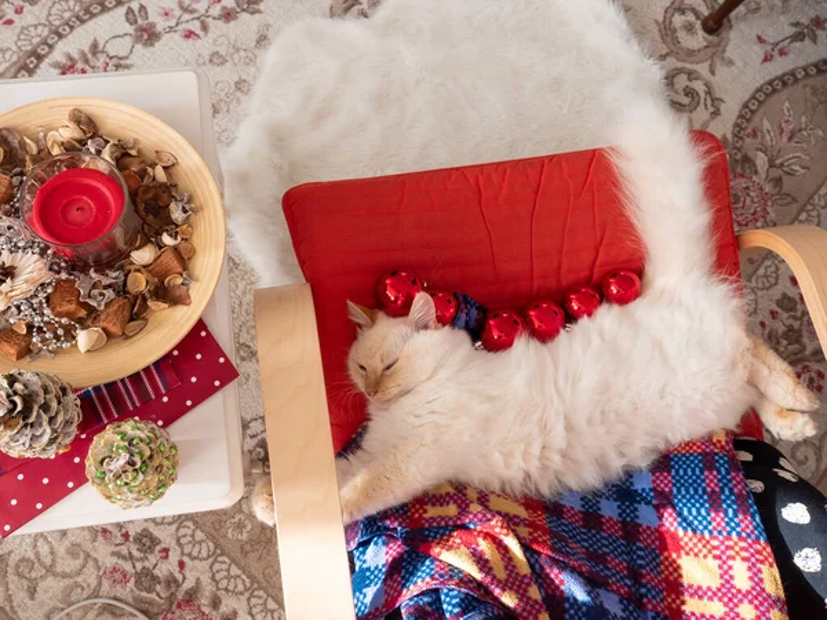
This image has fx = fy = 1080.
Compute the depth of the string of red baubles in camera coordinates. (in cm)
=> 129.9 centimetres.
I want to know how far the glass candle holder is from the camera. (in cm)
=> 105.6 centimetres.
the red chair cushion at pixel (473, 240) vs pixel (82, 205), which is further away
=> The red chair cushion at pixel (473, 240).
